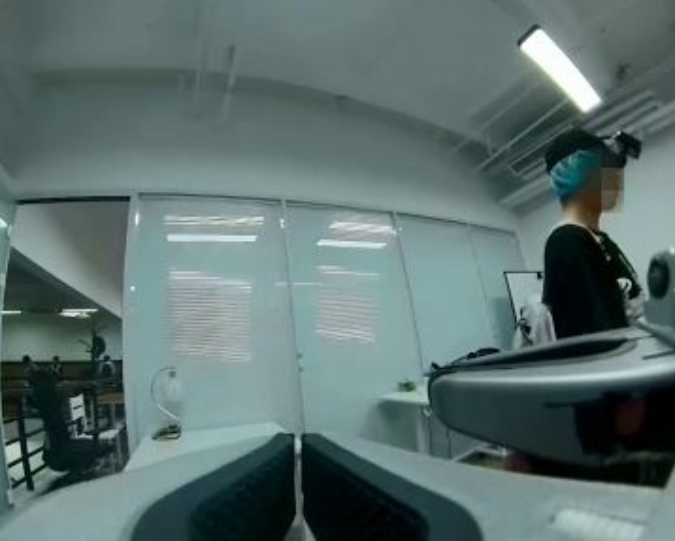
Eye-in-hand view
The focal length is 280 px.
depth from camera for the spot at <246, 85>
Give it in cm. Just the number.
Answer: 212.0
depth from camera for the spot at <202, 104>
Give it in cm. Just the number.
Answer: 205.8
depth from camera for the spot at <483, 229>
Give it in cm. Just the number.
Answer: 304.8
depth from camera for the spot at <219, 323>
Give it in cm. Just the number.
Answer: 168.9
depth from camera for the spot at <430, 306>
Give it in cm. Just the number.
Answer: 239.9
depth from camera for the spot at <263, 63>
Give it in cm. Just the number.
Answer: 193.9
